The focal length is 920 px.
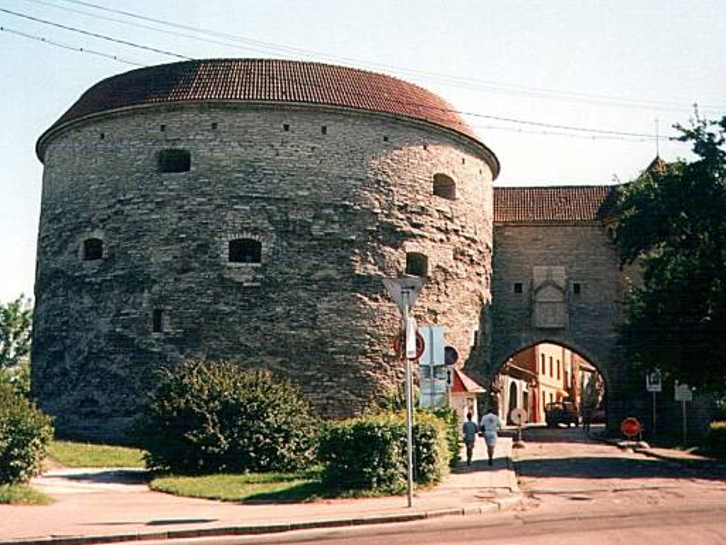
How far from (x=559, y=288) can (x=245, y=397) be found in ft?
62.1

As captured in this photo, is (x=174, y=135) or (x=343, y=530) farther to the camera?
(x=174, y=135)

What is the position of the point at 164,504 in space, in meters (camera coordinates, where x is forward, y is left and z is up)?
(13.72, 2.95, -3.45)

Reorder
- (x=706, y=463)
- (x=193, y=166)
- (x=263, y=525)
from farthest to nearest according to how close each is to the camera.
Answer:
1. (x=193, y=166)
2. (x=706, y=463)
3. (x=263, y=525)

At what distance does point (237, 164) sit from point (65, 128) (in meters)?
6.11

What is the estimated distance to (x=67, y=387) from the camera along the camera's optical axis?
88.3 feet

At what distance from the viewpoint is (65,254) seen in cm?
2783

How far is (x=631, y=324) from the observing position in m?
23.2

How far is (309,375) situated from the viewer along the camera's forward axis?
26.0m

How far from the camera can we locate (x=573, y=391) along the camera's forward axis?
64.8m

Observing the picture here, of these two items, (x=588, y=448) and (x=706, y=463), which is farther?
(x=588, y=448)

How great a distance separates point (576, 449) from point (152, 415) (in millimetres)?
13383

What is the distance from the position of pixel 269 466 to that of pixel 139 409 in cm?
879

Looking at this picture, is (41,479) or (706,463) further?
(706,463)

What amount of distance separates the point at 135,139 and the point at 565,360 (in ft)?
149

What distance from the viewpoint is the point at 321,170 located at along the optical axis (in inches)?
1060

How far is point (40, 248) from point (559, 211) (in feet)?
61.7

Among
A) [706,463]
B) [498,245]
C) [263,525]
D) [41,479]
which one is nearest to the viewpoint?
[263,525]

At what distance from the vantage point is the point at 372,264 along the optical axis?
27.3 m

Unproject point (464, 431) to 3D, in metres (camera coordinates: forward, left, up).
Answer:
(19.99, -2.19, -3.41)

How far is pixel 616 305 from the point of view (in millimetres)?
34342

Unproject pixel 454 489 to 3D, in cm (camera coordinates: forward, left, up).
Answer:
(1516, -150, -353)

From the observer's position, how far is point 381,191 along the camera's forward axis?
27628 millimetres
